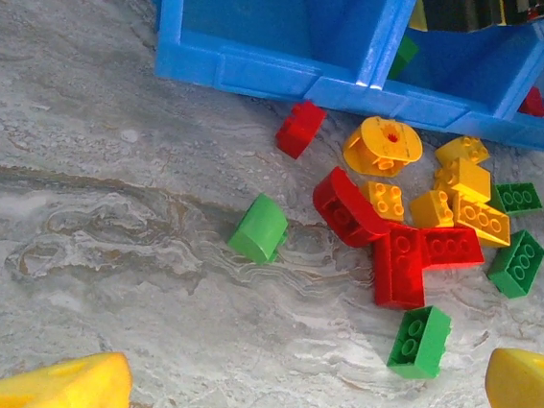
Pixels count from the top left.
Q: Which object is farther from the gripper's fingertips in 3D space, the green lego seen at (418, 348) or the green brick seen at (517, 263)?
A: The green brick
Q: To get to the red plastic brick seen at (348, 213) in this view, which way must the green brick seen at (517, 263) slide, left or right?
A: Left
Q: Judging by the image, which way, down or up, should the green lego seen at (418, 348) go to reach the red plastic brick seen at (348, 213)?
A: Up
